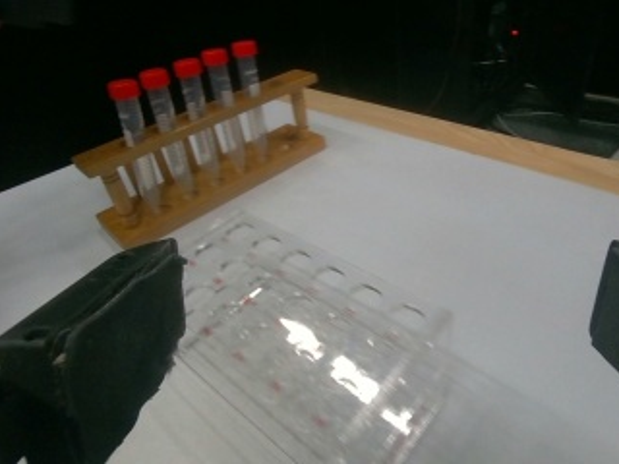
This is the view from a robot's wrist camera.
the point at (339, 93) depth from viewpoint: 1.8 m
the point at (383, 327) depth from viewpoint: 0.2 m
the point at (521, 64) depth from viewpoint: 1.9 m
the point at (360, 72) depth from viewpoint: 1.7 m
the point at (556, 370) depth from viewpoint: 0.2 m
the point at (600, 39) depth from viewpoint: 1.3 m
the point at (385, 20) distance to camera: 1.5 m
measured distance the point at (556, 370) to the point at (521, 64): 2.0 m
